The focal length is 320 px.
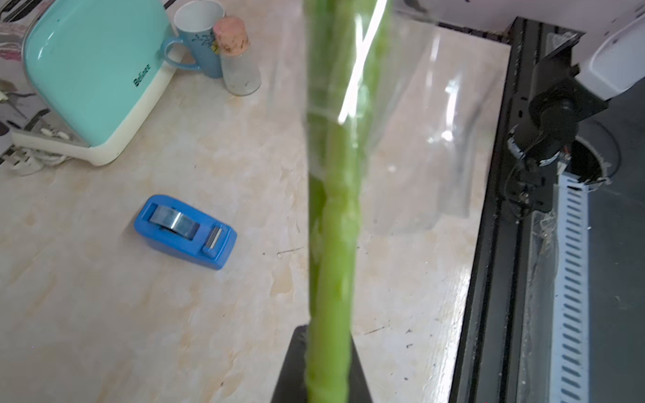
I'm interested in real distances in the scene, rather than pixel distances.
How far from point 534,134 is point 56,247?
675 millimetres

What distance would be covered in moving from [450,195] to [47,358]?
0.538m

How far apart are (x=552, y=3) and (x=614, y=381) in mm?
604

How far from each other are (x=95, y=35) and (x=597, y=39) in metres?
0.613

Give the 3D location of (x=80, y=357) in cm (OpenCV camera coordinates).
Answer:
(-27.9, 16.7, 37.7)

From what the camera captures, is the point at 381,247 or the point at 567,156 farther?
the point at 567,156

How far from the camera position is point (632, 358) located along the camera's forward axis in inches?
14.92

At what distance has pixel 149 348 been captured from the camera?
381mm

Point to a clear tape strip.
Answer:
[175,222]

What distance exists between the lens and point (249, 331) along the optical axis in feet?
1.276

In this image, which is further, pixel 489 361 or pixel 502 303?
pixel 502 303

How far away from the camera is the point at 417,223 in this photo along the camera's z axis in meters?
0.444

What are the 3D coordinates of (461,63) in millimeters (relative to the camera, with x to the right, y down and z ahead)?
(260, -245, 575)

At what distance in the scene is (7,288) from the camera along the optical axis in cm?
40.8

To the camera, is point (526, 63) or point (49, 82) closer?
point (49, 82)

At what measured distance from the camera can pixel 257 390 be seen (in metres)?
0.365

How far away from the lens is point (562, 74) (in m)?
0.371

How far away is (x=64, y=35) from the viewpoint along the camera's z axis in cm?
35.8
